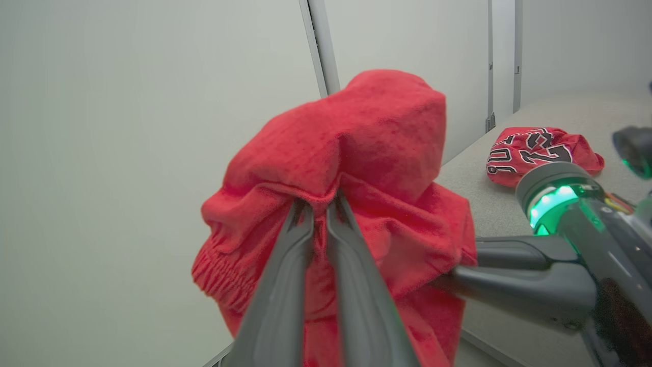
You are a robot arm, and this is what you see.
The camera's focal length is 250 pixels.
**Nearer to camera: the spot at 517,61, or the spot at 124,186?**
The spot at 124,186, it seems.

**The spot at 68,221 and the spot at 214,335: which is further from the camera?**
I think the spot at 214,335.

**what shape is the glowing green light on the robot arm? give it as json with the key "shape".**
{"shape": "ring"}

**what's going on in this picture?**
a gripper is holding up a crumpled red piece of fabric, with another red cloth with black and white lettering lying on a pale surface behind it and a dark robot arm with a glowing green ring at the right.

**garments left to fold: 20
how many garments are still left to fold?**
there are 20 garments left to fold.

